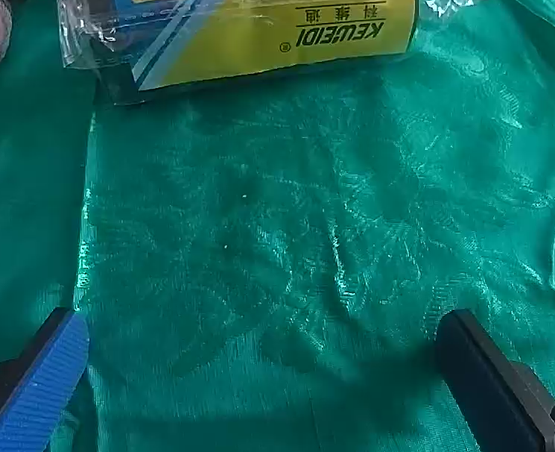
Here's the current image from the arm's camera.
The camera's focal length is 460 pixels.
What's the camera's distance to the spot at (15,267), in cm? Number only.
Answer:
12.8
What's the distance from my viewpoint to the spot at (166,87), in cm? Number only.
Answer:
14.9
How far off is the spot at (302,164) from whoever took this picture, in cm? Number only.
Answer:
15.1
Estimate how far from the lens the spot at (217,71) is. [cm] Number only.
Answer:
14.7
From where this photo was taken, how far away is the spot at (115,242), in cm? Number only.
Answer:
13.4
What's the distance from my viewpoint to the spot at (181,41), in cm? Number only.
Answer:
13.2
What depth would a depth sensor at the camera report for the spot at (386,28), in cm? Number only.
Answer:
14.6
